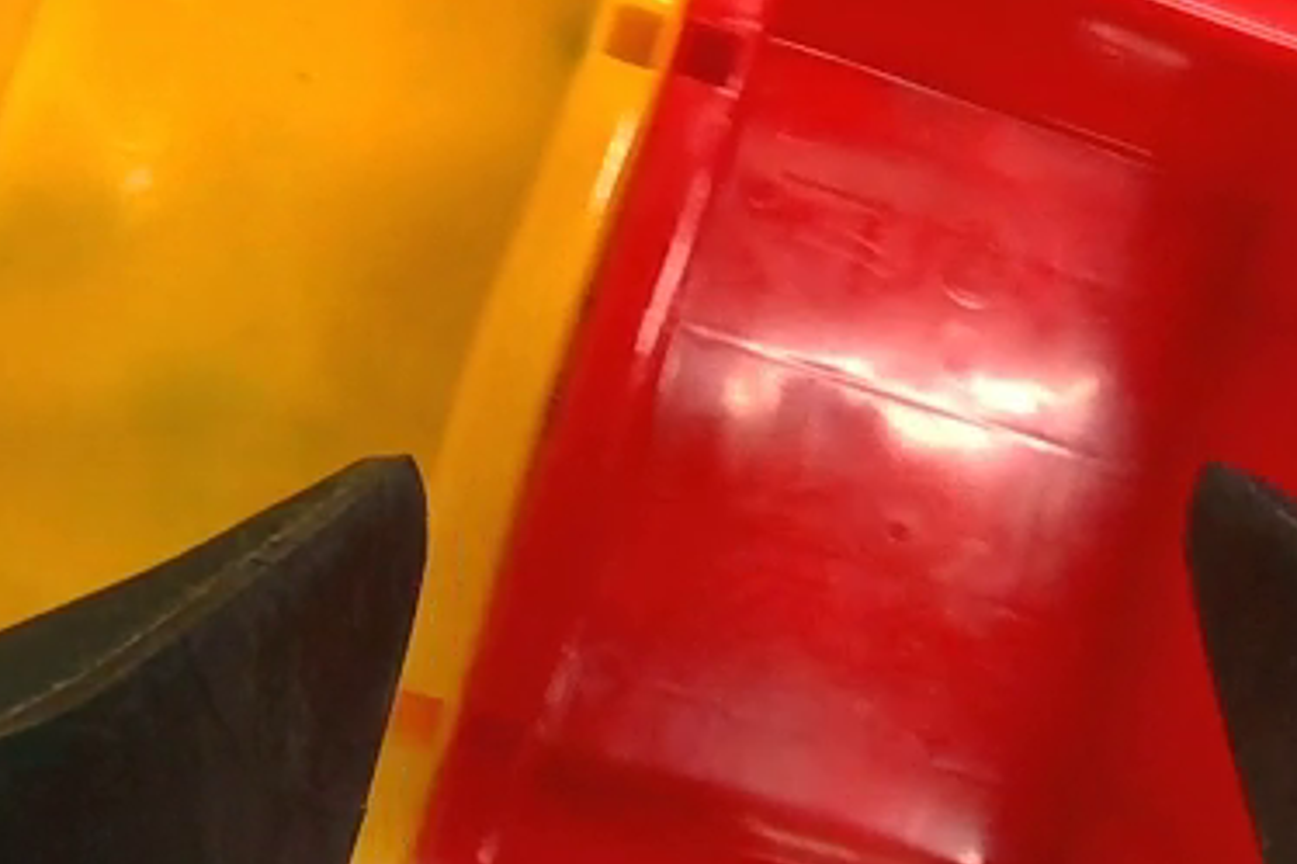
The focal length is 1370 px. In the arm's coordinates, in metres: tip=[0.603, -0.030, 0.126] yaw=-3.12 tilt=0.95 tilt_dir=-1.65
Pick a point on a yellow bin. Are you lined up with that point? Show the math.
Yellow bin: at (119, 116)
Spot straight below the gripper: (738, 468)
Error right in the picture ≈ -0.109 m
Error up in the picture ≈ 0.060 m
Picture right, in the arm's axes = (cos(yaw), sin(yaw)) = (cos(-3.12), sin(-3.12)) = (-1.000, -0.022)
Picture up, in the arm's axes = (-sin(yaw), cos(yaw)) = (0.022, -1.000)
Move = error right · picture right + error up · picture up = -0.109 · (-1.000, -0.022) + 0.060 · (0.022, -1.000) = (0.110, -0.058) m
Goal = tip + move = (0.603, -0.030) + (0.110, -0.058) = (0.713, -0.088) m
Length of the move = √(0.110² + (-0.058)²) = 0.124 m
Lined up (within 0.02 m)? 0.124 ≥ 0.02, so no
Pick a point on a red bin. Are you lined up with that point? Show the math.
Red bin: at (1017, 532)
Spot straight below the gripper: (738, 468)
Error right in the picture ≈ 0.053 m
Error up in the picture ≈ -0.012 m
Picture right, in the arm's axes = (cos(yaw), sin(yaw)) = (cos(-3.12), sin(-3.12)) = (-1.000, -0.022)
Picture up, in the arm's axes = (-sin(yaw), cos(yaw)) = (0.022, -1.000)
Move = error right · picture right + error up · picture up = 0.053 · (-1.000, -0.022) + (-0.012) · (0.022, -1.000) = (-0.053, 0.011) m
Goal = tip + move = (0.603, -0.030) + (-0.053, 0.011) = (0.550, -0.019) m
Length of the move = √((-0.053)² + 0.011²) = 0.054 m
Lined up (within 0.02 m)? 0.054 ≥ 0.02, so no
